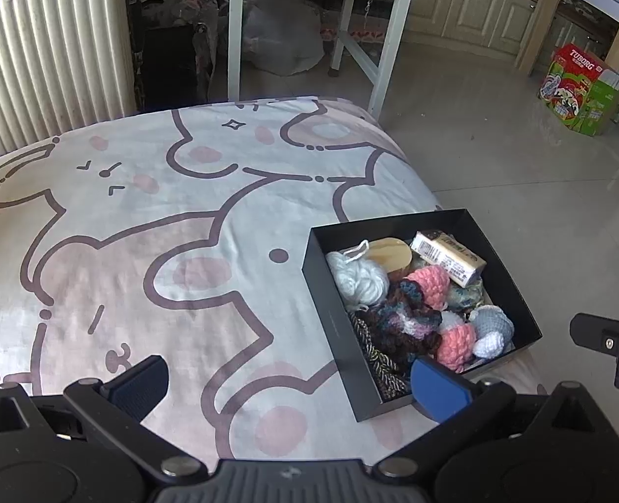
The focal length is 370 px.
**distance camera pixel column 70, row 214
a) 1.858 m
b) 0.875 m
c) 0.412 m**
c

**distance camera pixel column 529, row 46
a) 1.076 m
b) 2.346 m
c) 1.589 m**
c

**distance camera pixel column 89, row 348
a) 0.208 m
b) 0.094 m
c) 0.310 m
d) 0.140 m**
c

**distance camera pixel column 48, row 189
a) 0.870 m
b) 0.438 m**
b

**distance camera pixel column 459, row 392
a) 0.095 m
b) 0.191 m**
a

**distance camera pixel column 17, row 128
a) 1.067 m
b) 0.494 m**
b

